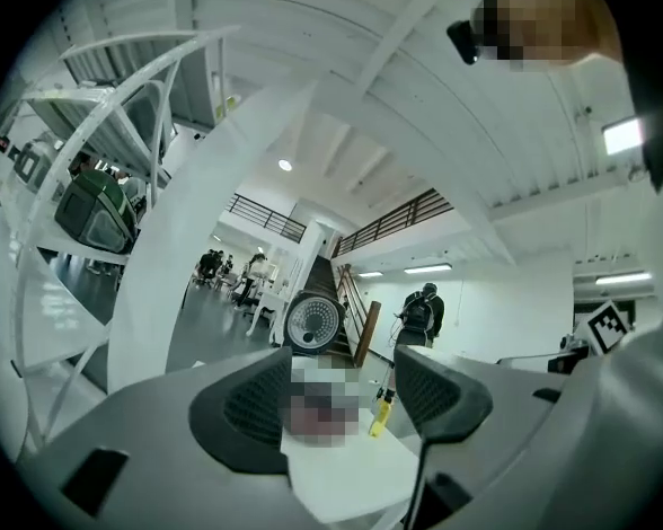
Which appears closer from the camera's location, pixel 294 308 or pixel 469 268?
pixel 294 308

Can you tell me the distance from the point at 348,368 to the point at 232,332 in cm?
201.7

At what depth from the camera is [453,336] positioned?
254.0 centimetres

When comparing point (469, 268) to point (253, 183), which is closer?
point (469, 268)

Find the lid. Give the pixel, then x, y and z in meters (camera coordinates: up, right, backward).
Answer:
(312, 320), at (-0.242, -0.082, -0.716)

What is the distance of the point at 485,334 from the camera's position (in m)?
2.05

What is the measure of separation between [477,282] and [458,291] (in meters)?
0.42

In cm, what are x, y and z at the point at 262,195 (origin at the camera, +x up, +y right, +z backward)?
(260.4, -263.0, -597.4)

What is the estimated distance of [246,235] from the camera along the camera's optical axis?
5.73 m

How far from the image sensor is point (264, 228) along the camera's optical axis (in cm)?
592.7

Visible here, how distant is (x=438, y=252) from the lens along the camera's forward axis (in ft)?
9.97

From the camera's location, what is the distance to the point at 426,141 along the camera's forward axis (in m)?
1.24

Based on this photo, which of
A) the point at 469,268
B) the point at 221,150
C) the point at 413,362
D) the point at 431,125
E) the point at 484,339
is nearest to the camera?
the point at 413,362

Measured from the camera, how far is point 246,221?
5.75 meters

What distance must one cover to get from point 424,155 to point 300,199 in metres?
5.69

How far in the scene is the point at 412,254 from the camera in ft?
11.18

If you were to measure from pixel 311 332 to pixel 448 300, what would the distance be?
338.2 cm

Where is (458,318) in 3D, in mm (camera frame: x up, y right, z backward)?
(-1014, 2367, -2623)
